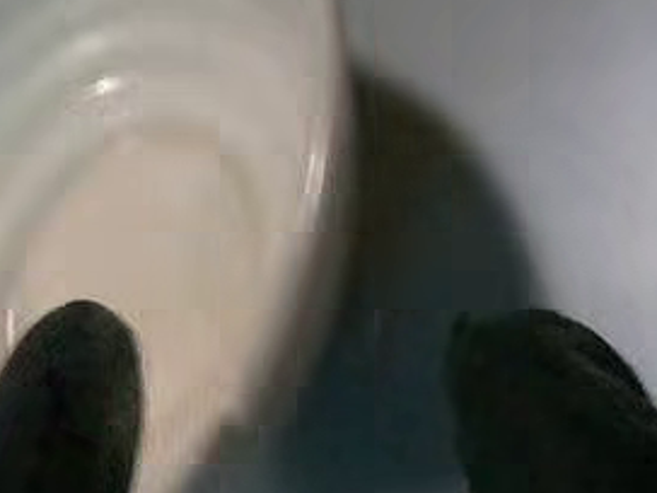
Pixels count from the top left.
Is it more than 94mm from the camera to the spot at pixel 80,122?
yes
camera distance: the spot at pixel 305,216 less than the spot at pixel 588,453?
no
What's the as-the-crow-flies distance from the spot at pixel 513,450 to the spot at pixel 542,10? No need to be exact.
Just about 129mm.
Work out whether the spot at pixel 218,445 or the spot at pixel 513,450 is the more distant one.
It's the spot at pixel 218,445.
